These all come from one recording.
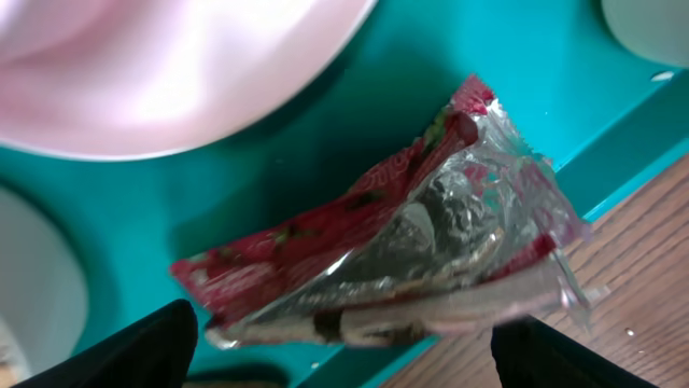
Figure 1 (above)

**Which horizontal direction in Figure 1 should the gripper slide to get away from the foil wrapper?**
left

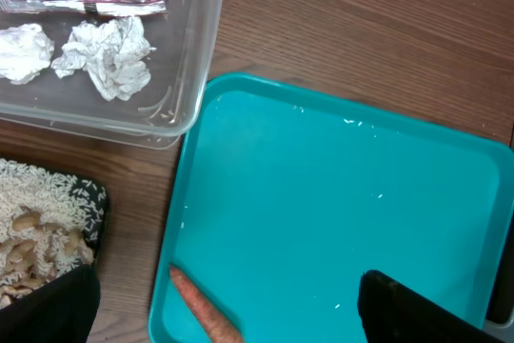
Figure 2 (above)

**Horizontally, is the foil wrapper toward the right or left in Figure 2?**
left

